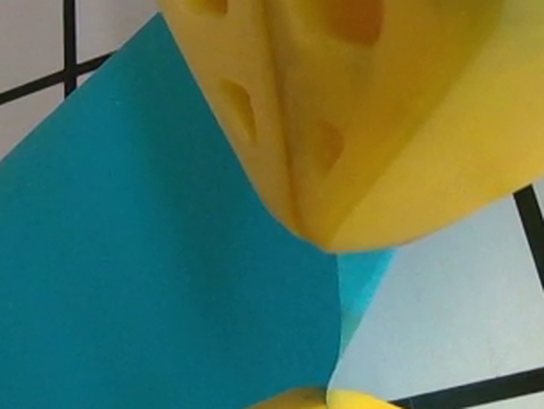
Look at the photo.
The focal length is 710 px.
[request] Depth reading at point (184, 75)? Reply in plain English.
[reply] Point (184, 75) sits about 6.6in away.
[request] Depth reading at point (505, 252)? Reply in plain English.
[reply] Point (505, 252) sits about 5.2in away.
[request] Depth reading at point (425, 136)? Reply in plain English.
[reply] Point (425, 136) sits about 2.0in away.
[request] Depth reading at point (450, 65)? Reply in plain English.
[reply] Point (450, 65) sits about 1.7in away.
